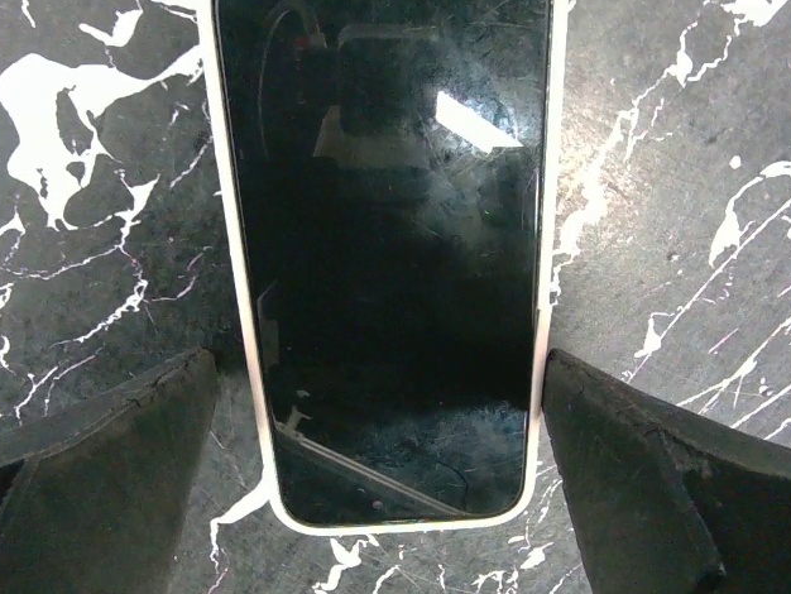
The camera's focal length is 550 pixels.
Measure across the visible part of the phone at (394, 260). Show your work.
Actual span ≈ 7.7 cm
Edge pixels: (231, 260), (550, 260)
Span in pixels = 550 - 231 = 319 px
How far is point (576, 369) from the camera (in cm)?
12.5
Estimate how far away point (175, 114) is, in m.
0.127
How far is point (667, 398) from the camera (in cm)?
15.8
